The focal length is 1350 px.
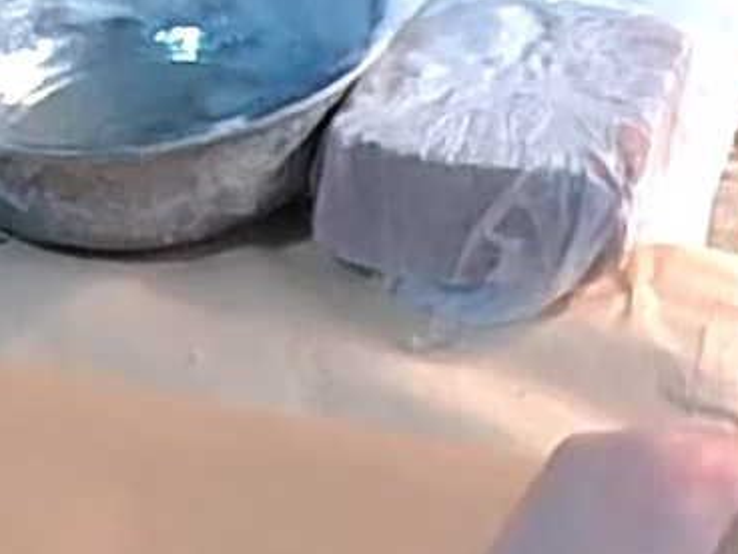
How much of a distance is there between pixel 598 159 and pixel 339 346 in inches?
4.38

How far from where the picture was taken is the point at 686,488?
0.191 meters

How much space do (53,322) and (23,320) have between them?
0.040 ft

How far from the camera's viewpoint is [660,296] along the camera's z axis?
50.6 cm

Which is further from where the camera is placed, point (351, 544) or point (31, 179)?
point (31, 179)

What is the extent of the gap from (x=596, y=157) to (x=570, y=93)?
45 mm

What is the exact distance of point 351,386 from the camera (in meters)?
0.468

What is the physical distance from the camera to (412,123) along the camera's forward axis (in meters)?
0.501

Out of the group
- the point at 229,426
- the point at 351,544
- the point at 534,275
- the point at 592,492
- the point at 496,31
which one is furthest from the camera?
the point at 496,31

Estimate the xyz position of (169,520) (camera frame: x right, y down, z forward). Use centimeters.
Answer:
(-5.9, 7.2, 39.9)

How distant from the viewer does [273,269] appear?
0.527 m

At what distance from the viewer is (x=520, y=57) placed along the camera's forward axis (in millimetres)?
536

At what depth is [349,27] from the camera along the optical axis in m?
0.602

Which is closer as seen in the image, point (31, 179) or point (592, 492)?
point (592, 492)

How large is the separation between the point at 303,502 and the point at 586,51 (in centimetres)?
22.8

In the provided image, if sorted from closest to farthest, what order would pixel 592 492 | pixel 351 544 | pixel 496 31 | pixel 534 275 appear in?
pixel 592 492 < pixel 351 544 < pixel 534 275 < pixel 496 31

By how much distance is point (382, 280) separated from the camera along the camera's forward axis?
51.9cm

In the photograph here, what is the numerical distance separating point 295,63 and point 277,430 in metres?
0.244

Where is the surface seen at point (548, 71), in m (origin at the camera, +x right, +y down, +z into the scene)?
(0.068, -0.079, 0.528)

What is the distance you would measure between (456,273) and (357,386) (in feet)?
0.206

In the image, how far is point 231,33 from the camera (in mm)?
656

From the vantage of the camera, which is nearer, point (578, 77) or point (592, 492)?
point (592, 492)

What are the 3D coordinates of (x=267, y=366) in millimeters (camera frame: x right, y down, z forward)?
(-36, 32, 476)
